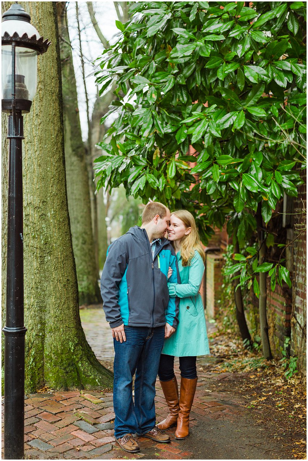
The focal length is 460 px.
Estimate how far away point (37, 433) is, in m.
3.879
